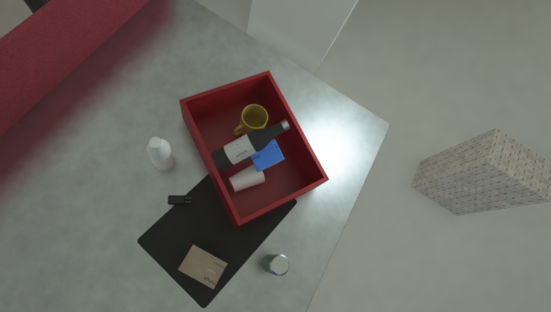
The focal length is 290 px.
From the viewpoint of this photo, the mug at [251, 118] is 1004 millimeters away.
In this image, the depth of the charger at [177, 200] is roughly 855 millimeters.
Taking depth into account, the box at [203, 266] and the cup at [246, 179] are 281 millimeters apart.
